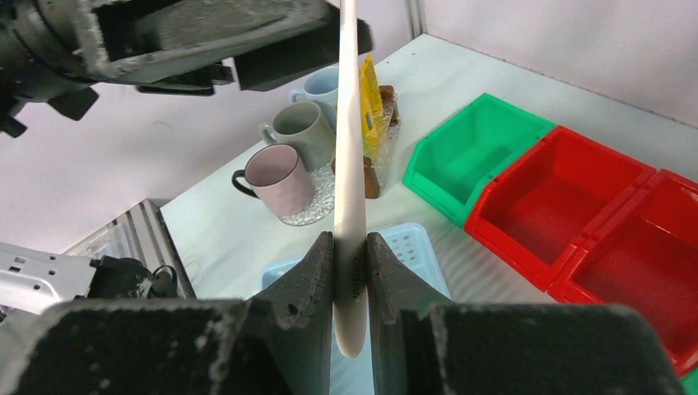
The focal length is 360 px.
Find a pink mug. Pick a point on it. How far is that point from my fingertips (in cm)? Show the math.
Where the fingertips would meet: pixel (350, 240), depth ≈ 14.9 cm
Pink mug: pixel (280, 184), depth ≈ 51.9 cm
Ahead = object depth − fingertip depth = 51.9 − 14.9 = 37.0 cm
Right of the fingertips ≈ -10.4 cm
Down from the fingertips ≈ -3.8 cm
Straight-line distance = √(ahead² + right² + down²) = √(37.0² + (-10.4)² + (-3.8)²) = 38.6 cm
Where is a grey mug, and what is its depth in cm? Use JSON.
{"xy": [306, 131], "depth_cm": 57.6}
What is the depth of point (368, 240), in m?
0.132
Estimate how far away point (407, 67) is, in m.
0.768
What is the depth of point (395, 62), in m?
0.793
